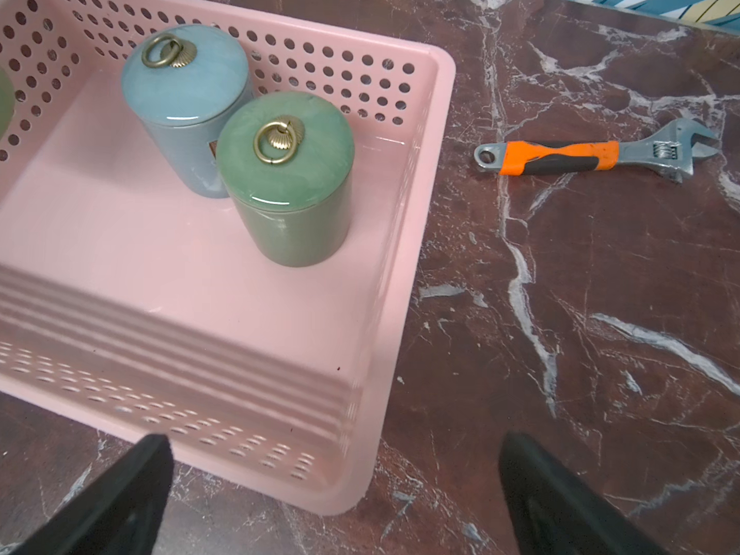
How do I reposition the tool tip sideways and up or down so it's aimed at the blue canister at <185, 73> (inches)? Answer: left by 3.6 inches, up by 3.3 inches
How do I reposition the tool tip sideways and up or down so it's aimed at the olive canister at <285, 142> (inches)? Answer: left by 1.1 inches, up by 2.1 inches
In the direction the gripper is pointing, how far off is the olive canister at <285, 142> (inches)? Answer: 5.1 inches
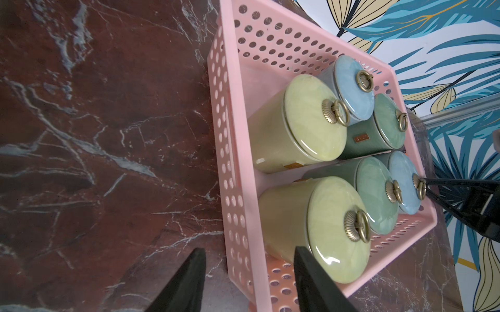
How do I reposition the tool tip sideways and up or down so it's aimed at the pink basket at <268, 46> (inches)? Answer: right by 0.9 inches, up by 4.1 inches
In the direction the gripper is pointing, how far off is the pink basket at <268, 46> (inches)? Answer: 7.4 inches
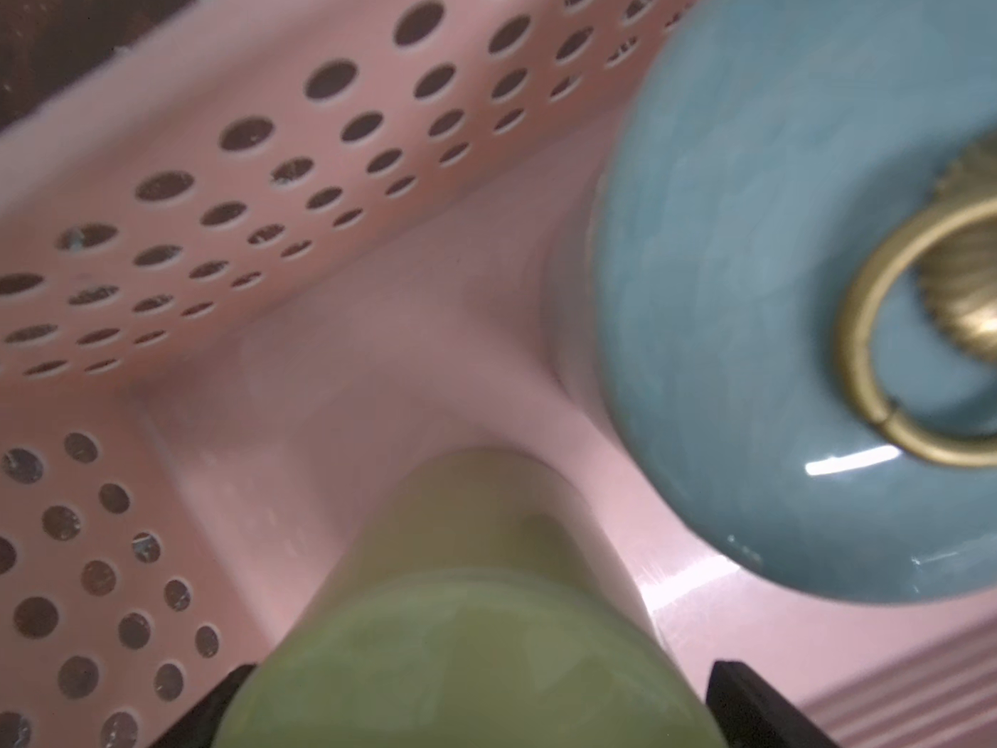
How do I reposition the tool tip sideways and up or down so it's aimed at the blue canister at <867, 134> (inches)? Answer: right by 1.4 inches, up by 3.5 inches
In the direction the gripper is pointing, how far off is the pink basket at <108, 460> (inches)? Answer: 1.9 inches
